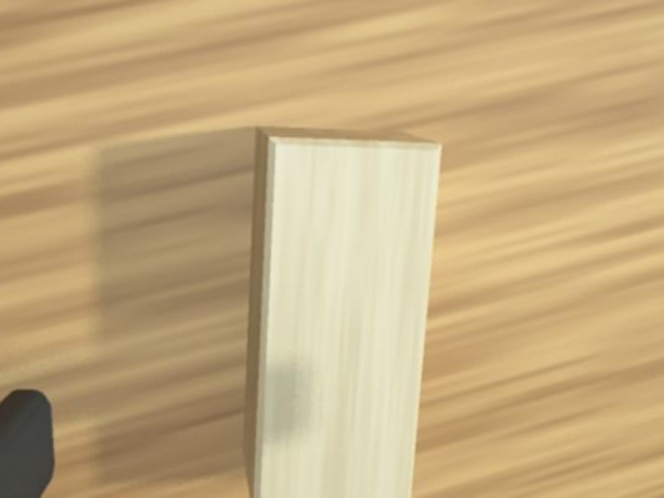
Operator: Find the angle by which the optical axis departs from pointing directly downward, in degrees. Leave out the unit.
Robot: 19
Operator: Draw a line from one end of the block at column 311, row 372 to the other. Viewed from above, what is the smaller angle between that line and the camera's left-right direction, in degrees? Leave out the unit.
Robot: 87
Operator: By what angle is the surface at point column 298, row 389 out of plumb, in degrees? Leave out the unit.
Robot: 90
